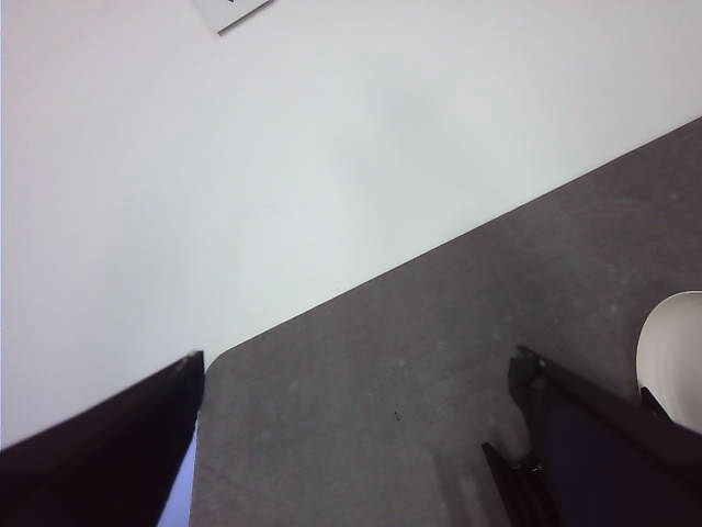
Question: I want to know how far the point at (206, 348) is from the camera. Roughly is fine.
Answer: 95 cm.

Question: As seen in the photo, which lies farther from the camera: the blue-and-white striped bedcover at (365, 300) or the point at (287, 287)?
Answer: Not in the image.

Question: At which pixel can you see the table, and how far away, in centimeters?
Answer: (384, 417), 71 cm

